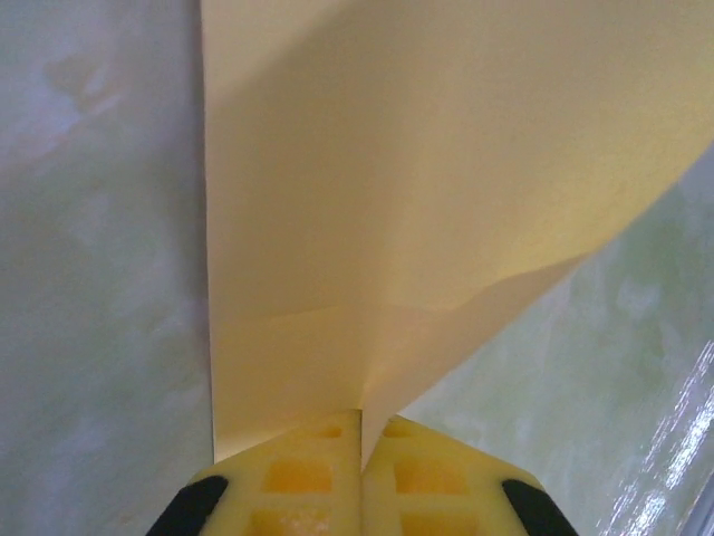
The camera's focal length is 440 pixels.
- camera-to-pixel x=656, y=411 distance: 165 mm
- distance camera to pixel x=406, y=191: 97 mm
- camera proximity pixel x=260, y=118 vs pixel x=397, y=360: pixel x=260, y=118
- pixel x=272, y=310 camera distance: 85 mm
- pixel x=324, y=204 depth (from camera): 87 mm
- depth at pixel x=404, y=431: 79 mm
